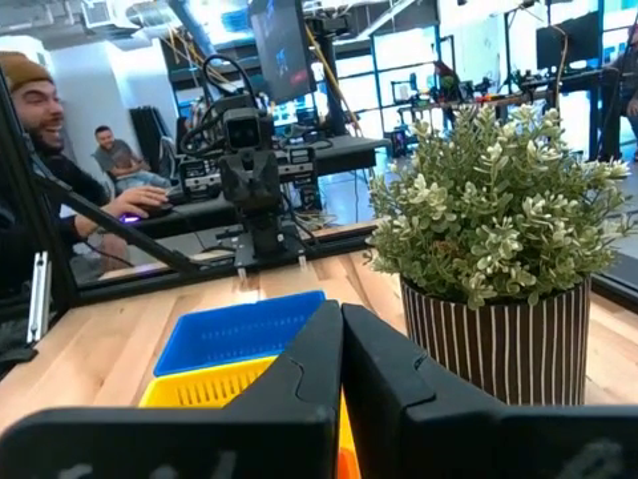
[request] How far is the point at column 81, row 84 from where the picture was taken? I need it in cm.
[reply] It's 451.3 cm away.
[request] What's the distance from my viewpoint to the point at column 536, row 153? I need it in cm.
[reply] Roughly 26.8 cm from the viewpoint.
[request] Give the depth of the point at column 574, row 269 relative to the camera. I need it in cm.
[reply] Looks like 26.0 cm.
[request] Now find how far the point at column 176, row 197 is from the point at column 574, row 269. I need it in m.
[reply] They're about 1.023 m apart.
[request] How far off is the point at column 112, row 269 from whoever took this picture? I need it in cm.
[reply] Its depth is about 88.1 cm.
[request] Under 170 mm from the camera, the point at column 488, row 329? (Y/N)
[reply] N
